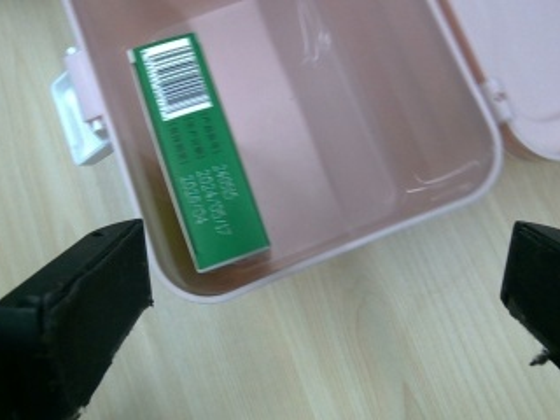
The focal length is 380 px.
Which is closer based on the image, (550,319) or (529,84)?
(550,319)

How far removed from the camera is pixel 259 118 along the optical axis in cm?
29.4

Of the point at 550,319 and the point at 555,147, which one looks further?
the point at 555,147

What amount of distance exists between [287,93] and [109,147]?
0.155 m

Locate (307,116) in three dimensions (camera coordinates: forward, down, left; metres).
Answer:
(0.294, -0.072, -0.021)

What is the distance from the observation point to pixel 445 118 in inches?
7.55

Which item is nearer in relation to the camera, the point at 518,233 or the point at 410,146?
the point at 518,233

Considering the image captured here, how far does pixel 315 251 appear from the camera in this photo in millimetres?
278

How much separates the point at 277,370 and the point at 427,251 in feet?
0.463

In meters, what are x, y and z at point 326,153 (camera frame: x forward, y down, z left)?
(0.290, -0.043, -0.036)

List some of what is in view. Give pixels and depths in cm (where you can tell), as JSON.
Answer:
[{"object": "white latch", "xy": [76, 119]}, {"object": "green carton", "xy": [200, 153], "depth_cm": 14.5}]

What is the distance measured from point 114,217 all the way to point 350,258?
0.180 metres

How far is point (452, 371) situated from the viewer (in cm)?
27.1

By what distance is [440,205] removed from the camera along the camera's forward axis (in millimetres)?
165

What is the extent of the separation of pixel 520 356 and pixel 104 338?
299mm

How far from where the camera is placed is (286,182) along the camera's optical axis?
0.288 metres

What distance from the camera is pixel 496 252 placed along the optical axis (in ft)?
0.920

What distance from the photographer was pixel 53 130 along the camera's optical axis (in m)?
0.298
